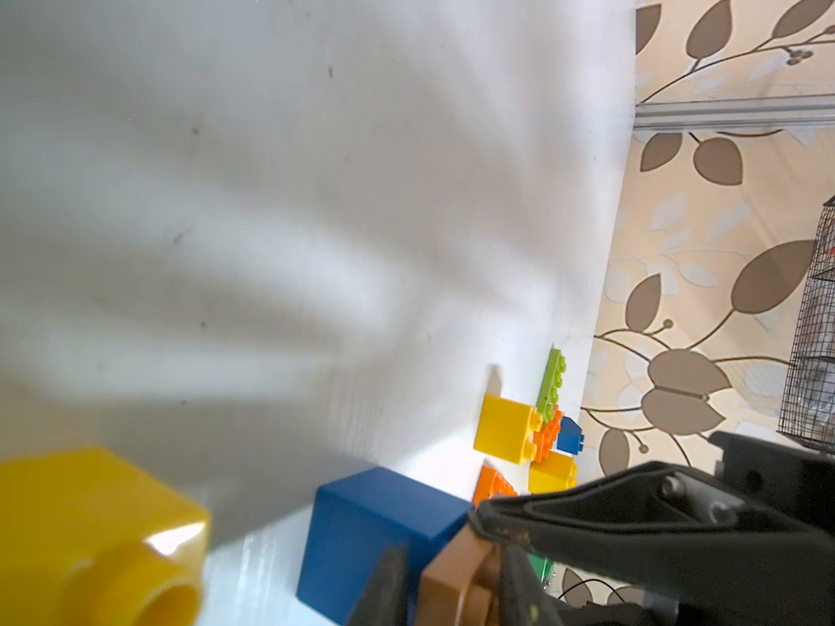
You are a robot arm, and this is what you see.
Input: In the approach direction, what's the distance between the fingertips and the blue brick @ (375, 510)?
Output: 1.4 centimeters forward.
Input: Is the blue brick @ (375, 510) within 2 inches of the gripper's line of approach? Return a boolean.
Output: true
